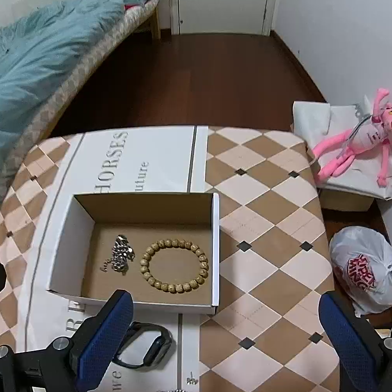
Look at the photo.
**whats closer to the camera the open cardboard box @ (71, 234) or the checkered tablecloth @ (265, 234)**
The open cardboard box.

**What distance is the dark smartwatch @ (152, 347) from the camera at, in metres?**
About 0.205 metres.

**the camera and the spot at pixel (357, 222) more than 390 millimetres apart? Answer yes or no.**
Yes.

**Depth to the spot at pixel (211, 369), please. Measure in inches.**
About 8.4 inches.

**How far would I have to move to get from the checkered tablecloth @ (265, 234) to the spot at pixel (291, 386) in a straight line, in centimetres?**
About 19.8 centimetres.

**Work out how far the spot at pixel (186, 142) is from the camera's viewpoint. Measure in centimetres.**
About 40.7 centimetres.

